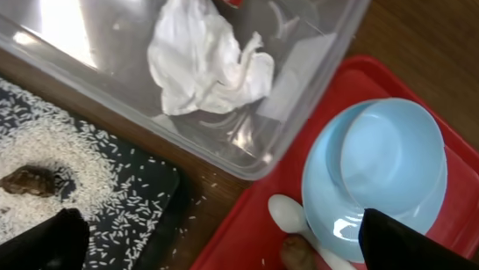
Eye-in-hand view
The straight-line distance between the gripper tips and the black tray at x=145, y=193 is 21.1 cm.
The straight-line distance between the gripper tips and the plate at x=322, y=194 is 25.7 cm.
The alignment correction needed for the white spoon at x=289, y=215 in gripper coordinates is 7.2 cm to the right and 15.5 cm down.
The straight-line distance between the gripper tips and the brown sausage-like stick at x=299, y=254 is 24.0 cm.
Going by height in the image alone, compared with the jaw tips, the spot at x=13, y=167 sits higher.
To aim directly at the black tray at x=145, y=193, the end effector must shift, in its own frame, down.
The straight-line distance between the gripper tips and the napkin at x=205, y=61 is 19.1 cm.
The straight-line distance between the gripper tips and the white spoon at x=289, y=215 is 23.8 cm.
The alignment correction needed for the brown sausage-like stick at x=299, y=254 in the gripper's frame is 8.0 cm to the right and 18.1 cm down.
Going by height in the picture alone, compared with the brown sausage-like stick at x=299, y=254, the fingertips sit higher.
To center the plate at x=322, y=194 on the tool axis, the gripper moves 11.2 cm to the right and 14.2 cm down.
